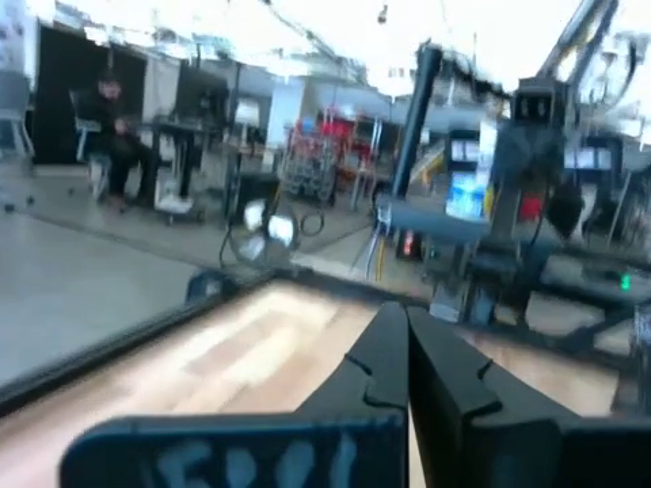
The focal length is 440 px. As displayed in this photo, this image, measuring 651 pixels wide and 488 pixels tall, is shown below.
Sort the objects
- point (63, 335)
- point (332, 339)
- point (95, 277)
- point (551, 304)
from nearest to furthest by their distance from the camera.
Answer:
point (332, 339) < point (551, 304) < point (63, 335) < point (95, 277)

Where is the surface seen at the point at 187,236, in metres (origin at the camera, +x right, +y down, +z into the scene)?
(-1.214, -0.065, 4.060)

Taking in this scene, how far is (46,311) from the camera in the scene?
2363 millimetres

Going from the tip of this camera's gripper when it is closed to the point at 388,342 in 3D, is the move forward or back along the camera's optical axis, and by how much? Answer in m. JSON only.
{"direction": "back", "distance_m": 0.026}

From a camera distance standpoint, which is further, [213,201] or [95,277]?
[213,201]

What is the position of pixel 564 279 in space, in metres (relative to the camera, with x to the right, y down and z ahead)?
(0.548, 0.082, 0.952)

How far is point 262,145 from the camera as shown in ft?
16.275

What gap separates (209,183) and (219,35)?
1.575 m

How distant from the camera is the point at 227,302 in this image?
0.663 m

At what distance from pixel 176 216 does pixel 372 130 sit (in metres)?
2.346

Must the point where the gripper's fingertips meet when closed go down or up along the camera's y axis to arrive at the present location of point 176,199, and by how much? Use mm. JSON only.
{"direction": "up", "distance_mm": 446}

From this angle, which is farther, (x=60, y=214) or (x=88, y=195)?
(x=88, y=195)

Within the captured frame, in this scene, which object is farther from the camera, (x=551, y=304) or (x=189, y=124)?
(x=189, y=124)

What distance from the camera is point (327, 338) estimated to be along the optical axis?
608mm

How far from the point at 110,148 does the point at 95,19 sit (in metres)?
1.234

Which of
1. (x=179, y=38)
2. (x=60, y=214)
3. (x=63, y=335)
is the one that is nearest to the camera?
(x=63, y=335)

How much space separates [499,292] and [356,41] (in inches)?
188.63

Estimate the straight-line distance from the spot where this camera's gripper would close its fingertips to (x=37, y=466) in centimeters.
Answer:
34.2

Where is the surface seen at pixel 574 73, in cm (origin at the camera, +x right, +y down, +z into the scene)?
(51.5, -35.3, 85.8)

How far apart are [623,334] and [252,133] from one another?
181.22 inches

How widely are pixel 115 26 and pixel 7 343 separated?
3.583 m

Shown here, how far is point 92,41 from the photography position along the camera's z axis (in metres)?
4.413

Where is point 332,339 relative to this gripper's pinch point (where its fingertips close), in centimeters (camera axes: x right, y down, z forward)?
(-1.0, 11.2, 49.8)

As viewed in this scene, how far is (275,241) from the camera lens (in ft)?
11.322

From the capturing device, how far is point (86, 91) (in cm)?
447.9

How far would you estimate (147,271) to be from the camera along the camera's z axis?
3.092m

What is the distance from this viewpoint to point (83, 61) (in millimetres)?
4418
